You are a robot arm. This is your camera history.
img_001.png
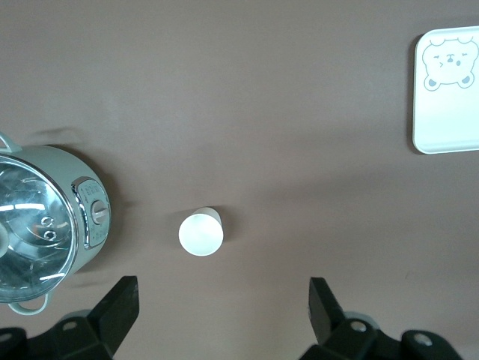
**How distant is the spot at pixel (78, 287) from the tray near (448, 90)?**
83.6 cm

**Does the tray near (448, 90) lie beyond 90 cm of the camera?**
no

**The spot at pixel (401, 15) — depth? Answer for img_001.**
51.8 cm

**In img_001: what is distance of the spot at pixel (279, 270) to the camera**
60.6 cm

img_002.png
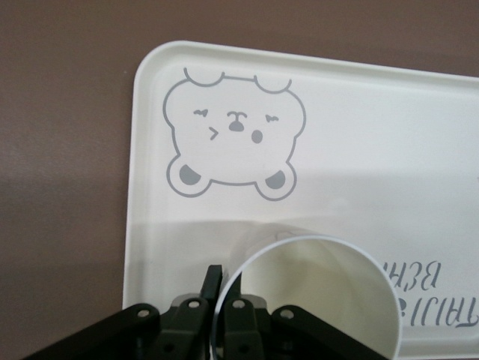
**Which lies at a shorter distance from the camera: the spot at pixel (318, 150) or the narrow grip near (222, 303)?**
the narrow grip near (222, 303)

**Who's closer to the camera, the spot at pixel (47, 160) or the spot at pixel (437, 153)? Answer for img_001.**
the spot at pixel (47, 160)

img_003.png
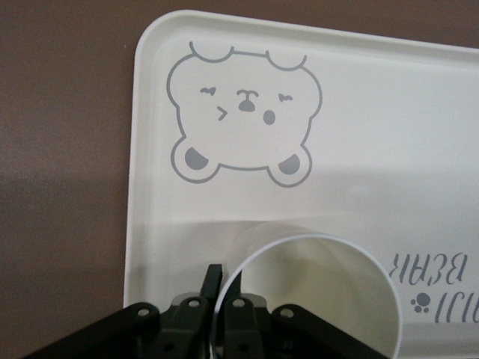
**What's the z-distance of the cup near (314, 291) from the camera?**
18.9 cm

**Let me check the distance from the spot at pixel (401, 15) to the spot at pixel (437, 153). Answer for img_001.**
26.4 cm

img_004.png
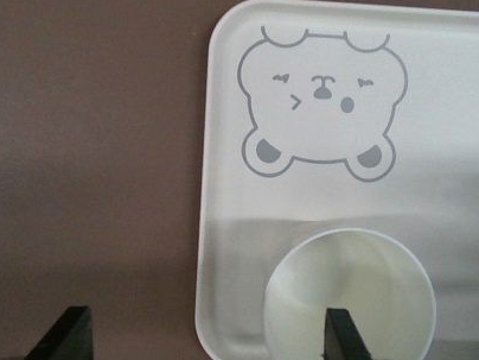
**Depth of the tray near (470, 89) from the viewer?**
28.1 cm

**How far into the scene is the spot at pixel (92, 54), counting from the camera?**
27.5 cm

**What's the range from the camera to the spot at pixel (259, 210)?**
28.1 cm

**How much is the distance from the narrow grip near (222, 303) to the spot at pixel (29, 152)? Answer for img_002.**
16.7 cm

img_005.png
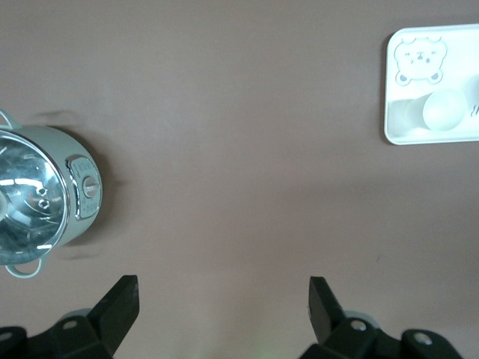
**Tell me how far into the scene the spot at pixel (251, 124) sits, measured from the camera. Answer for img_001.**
55.1 cm

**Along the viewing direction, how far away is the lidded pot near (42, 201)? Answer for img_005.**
56.9 cm

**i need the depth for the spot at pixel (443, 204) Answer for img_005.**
62.6 cm

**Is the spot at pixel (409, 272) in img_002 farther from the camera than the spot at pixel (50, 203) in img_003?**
yes

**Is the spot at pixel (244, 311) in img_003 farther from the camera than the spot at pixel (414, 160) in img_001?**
no

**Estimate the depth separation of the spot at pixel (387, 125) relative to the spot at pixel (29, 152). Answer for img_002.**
3.6 cm

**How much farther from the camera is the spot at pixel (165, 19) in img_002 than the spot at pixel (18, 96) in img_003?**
3.0 cm

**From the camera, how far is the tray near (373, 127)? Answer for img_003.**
20.6 cm

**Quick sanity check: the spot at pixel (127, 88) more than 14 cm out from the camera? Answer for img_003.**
yes

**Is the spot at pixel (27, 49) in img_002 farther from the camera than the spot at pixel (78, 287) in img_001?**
no

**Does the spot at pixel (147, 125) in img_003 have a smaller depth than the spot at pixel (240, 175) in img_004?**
yes

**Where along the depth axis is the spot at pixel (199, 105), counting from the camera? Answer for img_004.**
27.9 cm

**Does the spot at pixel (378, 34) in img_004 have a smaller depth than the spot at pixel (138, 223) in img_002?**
no

